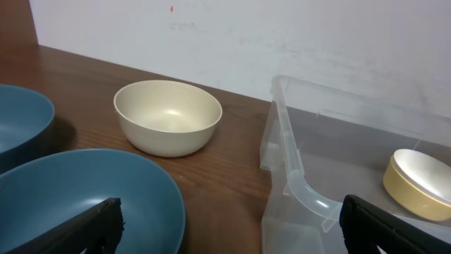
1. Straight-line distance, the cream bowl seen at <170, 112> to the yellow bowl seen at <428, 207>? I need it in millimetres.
445mm
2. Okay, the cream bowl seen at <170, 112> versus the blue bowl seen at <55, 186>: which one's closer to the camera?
the blue bowl
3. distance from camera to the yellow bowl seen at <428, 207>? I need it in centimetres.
33.5cm
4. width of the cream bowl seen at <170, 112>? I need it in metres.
0.148m
